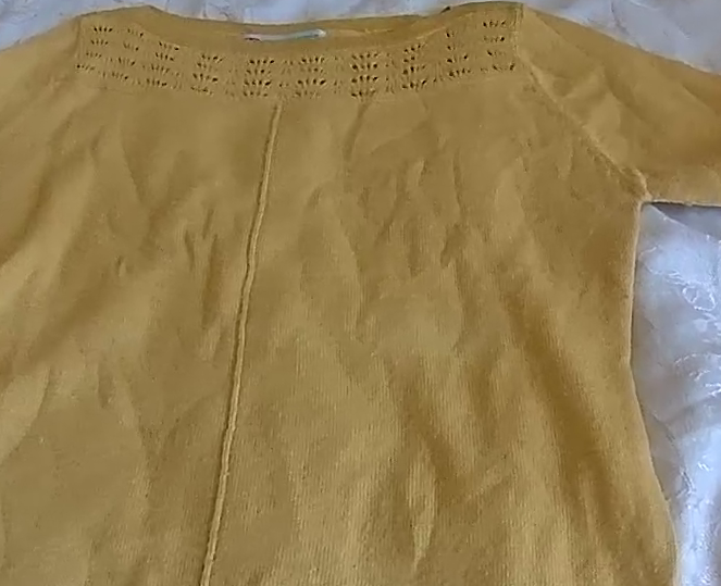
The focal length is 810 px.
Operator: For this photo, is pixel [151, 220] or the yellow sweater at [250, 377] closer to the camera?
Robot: The yellow sweater at [250, 377].
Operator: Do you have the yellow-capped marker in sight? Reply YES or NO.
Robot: NO.
